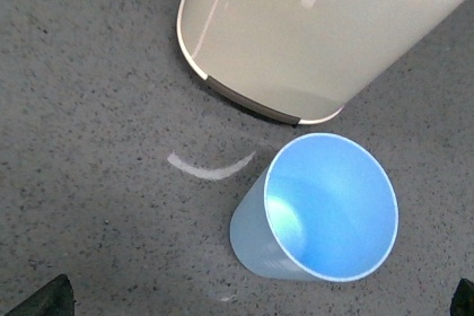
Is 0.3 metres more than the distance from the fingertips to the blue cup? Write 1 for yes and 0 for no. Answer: 1
